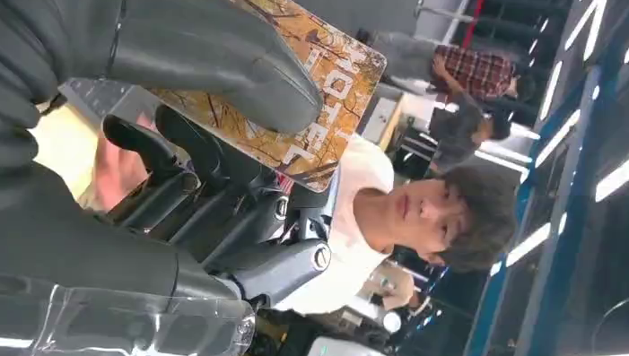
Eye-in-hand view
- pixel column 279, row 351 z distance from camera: 6.1 ft
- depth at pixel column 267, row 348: 6.1 ft
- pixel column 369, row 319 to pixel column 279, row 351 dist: 1.5 ft
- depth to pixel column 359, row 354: 5.8 ft
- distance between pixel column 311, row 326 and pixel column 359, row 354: 0.8 ft
